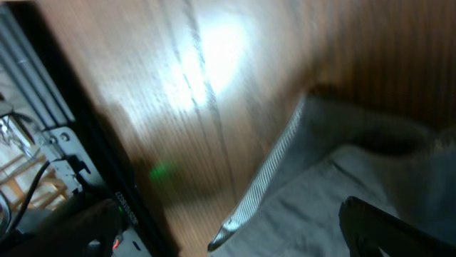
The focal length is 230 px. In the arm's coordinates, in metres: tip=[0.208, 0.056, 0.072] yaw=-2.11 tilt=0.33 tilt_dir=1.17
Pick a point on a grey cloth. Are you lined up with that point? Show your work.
Grey cloth: pixel (358, 153)
Where the gripper would land: (267, 121)
Offset right in the image ~ 0.062 m
Offset up in the image ~ -0.007 m
Image right, in the arm's axes = (cos(yaw), sin(yaw)) = (cos(-2.11), sin(-2.11)) = (-0.513, -0.858)
Image up, in the arm's axes = (-sin(yaw), cos(yaw)) = (0.858, -0.513)
Move = offset right * image right + offset up * image up = 0.062 * (-0.513, -0.858) + (-0.007) * (0.858, -0.513) = (-0.038, -0.050) m
New position = tip + move = (0.208, 0.056) + (-0.038, -0.050) = (0.170, 0.006) m
Distance to move = sqrt((-0.038)**2 + (-0.050)**2) = 0.063 m
Lined up (within 0.02 m)? 0.063 >= 0.02, so no
